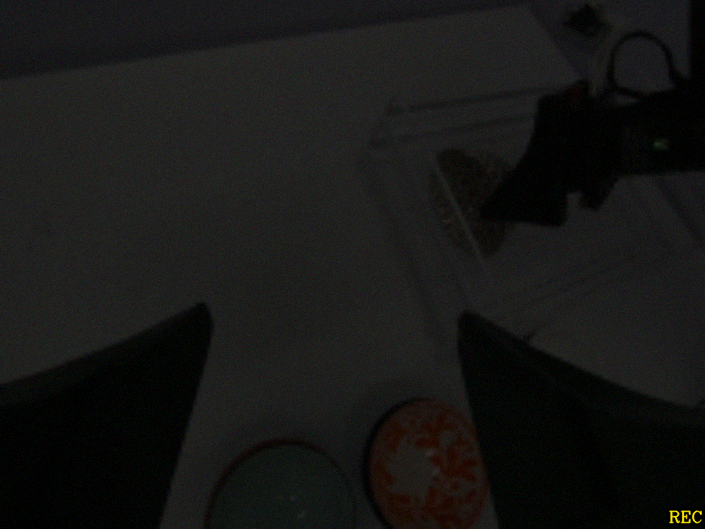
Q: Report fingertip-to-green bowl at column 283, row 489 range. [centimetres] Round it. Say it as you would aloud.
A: twenty-seven centimetres
